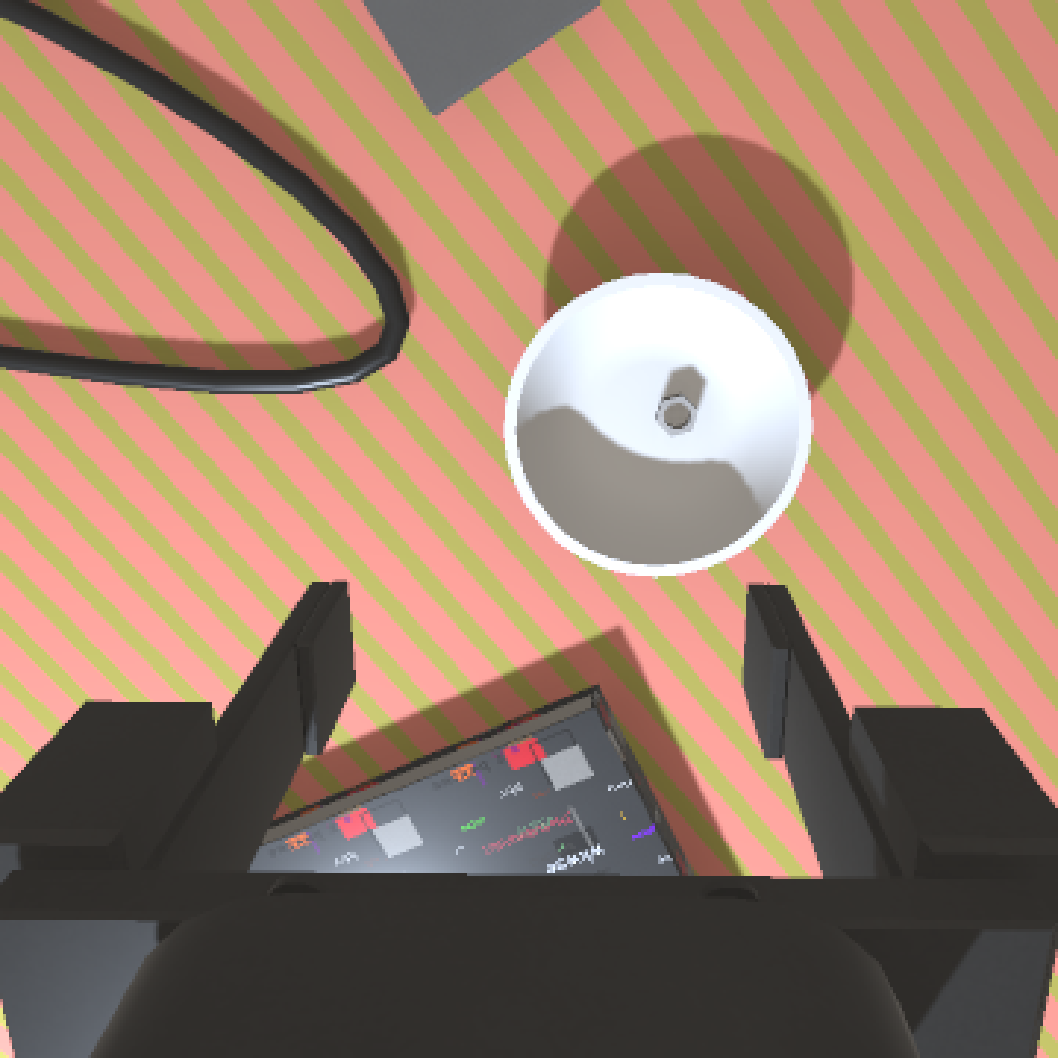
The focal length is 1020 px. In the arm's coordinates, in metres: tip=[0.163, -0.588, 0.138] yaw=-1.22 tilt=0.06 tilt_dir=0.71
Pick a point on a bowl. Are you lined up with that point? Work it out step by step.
Bowl: pixel (618, 445)
Where the gripper would land: (572, 466)
Gap right in the image ≈ 0.013 m
Gap up in the image ≈ 0.006 m
Image right, in the arm's axes = (cos(yaw), sin(yaw)) = (cos(-1.22), sin(-1.22)) = (0.344, -0.939)
Image up, in the arm's axes = (-sin(yaw), cos(yaw)) = (0.939, 0.344)
Move = gap right × image right + gap up × image up = 0.013 × (0.344, -0.939) + 0.006 × (0.939, 0.344) = (0.010, -0.010) m
New position = tip + move = (0.163, -0.588) + (0.010, -0.010) = (0.173, -0.598) m
Distance to move = √(0.010² + (-0.010)²) = 0.014 m
Lined up (within 0.02 m)? 0.014 < 0.02, so yes
